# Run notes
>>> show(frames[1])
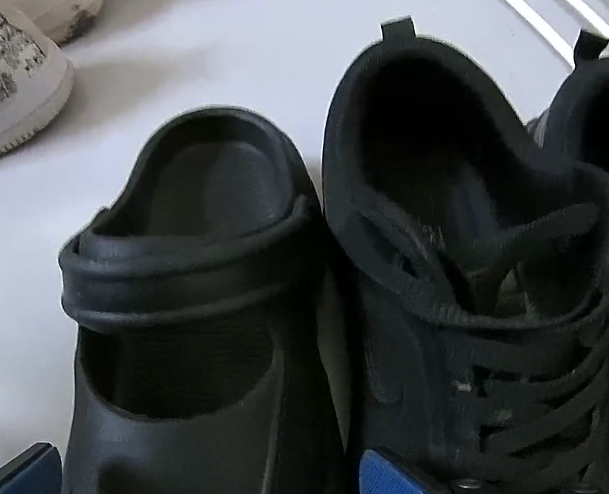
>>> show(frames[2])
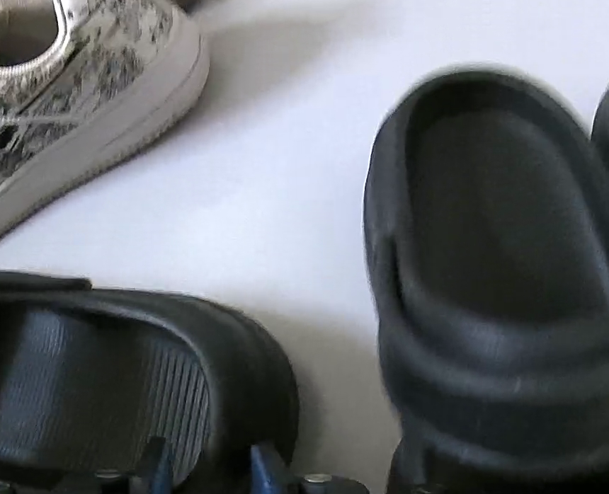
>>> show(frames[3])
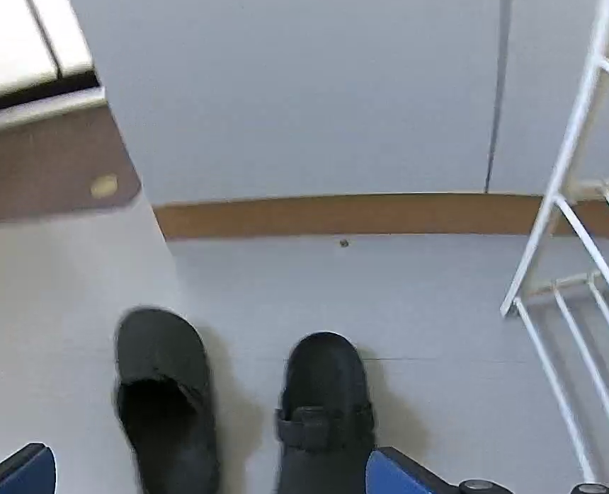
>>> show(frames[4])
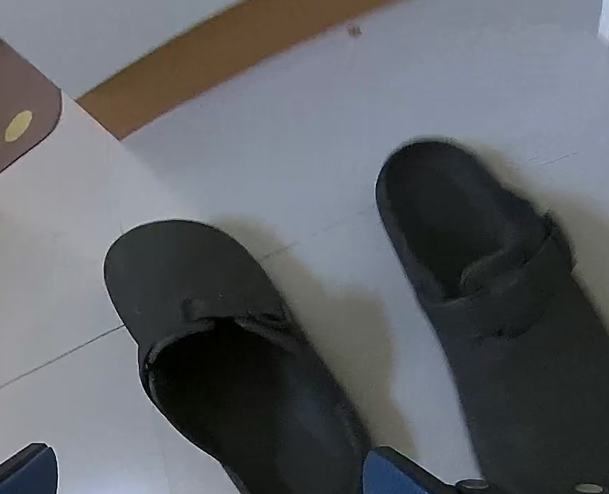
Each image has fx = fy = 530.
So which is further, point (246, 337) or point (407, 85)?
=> point (407, 85)
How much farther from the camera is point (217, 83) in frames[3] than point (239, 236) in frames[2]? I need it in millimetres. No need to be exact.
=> 318mm
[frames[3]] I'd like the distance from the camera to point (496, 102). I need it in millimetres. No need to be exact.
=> 549mm
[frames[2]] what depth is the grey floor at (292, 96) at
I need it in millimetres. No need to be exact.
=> 257mm
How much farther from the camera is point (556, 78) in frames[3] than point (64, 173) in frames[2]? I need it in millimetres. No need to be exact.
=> 254mm
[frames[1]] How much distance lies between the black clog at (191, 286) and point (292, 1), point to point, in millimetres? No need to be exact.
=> 310mm
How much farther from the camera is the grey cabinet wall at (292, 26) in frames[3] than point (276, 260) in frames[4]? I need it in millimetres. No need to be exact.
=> 101mm
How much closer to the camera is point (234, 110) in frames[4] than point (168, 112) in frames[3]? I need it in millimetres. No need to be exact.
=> 104mm
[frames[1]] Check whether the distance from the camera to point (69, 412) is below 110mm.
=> no
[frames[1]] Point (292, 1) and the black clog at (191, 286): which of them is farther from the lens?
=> point (292, 1)
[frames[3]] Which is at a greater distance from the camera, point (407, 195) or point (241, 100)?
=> point (407, 195)
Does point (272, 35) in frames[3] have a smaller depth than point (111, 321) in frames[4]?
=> no
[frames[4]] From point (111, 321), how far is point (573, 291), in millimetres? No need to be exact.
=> 357mm
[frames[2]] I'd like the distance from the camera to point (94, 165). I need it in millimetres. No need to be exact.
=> 264mm
